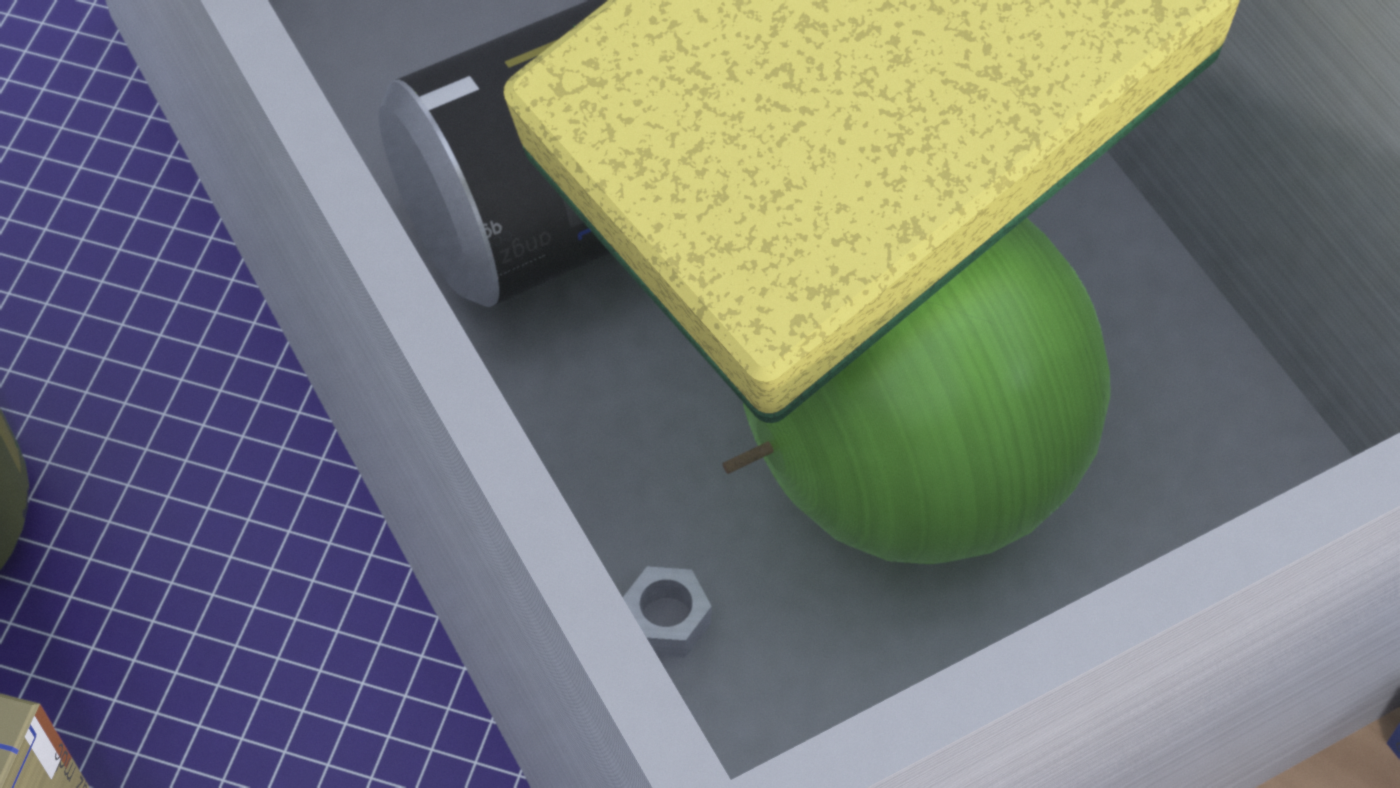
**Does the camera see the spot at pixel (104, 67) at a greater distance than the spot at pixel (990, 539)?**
Yes

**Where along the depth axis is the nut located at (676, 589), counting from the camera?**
Approx. 18.6 inches

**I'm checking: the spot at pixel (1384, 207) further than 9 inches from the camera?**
Yes

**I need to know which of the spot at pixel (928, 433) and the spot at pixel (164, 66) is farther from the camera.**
The spot at pixel (164, 66)

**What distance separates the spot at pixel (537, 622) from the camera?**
Approx. 14.3 inches

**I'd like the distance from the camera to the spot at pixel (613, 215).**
Approx. 15.9 inches

